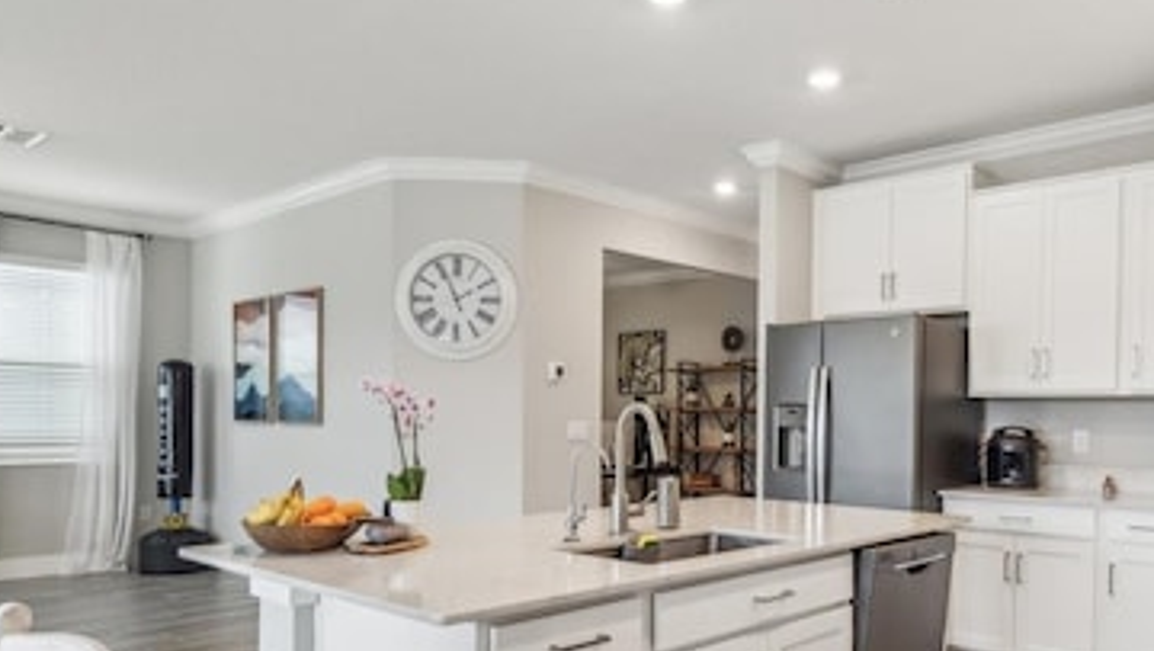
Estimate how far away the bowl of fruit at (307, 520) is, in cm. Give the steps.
Edge pixels: (244, 518), (371, 517)
Real size ≈ 30.8 cm
Apparent size = √((371 − 244)² + (518 − 517)²) = 127 px
Focal length ≈ 910 px
Depth = focal length × real size ÷ apparent size = 910 × 30.8 ÷ 127 = 220.7 cm
